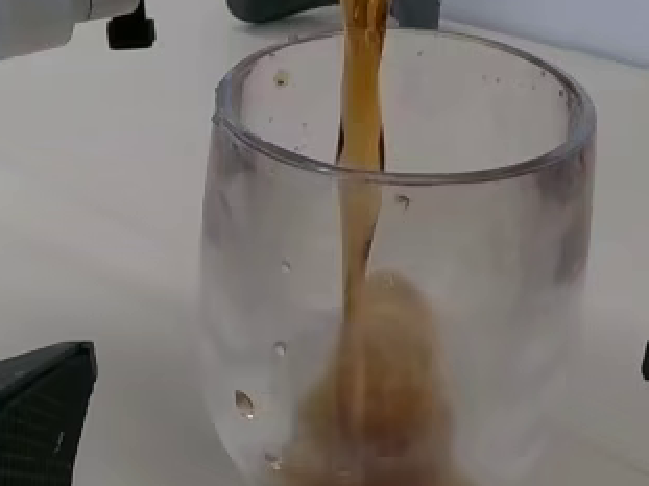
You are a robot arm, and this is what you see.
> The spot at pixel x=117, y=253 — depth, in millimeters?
Close to 379 mm.
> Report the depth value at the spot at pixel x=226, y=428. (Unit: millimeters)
That's 156 mm.
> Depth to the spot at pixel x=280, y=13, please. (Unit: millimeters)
Roughly 611 mm from the viewpoint.
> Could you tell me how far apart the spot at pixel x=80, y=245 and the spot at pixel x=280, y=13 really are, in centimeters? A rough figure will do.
About 30 cm apart.
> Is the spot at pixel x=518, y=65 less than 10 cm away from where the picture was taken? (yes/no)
no
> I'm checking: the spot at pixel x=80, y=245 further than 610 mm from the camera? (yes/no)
no
